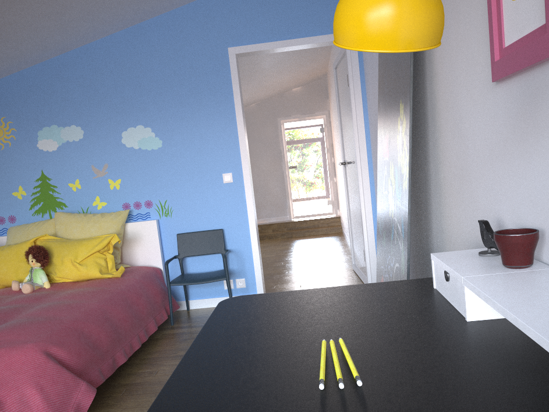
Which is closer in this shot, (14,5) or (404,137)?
(404,137)

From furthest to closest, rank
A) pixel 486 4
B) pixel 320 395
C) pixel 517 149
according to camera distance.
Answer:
pixel 486 4 > pixel 517 149 > pixel 320 395

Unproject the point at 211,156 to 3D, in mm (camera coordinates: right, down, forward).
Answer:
(-529, -411, 4327)

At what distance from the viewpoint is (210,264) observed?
4402mm

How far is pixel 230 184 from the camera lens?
171 inches

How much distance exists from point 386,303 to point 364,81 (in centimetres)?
318

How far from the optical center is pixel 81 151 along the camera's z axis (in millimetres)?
4402

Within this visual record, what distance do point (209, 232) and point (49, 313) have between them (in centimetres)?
166

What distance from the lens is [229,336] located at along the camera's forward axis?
1186 mm

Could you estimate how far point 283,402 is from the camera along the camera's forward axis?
0.82 meters

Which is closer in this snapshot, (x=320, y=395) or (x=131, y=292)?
(x=320, y=395)

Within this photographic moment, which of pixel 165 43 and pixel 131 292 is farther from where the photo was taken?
pixel 165 43

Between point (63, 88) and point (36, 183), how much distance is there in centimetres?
84

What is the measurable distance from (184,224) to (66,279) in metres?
1.06

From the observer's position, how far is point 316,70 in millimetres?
9394

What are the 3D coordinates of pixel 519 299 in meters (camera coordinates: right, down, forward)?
(0.43, 0.17, 0.90)

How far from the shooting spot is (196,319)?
4092mm

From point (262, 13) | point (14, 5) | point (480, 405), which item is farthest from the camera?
point (262, 13)

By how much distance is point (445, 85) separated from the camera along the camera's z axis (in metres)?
1.86

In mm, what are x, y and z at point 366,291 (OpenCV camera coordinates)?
(261, 242, 1454)

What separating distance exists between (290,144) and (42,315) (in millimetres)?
8325

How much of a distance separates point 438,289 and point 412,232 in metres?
1.43

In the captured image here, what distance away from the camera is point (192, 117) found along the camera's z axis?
431 centimetres
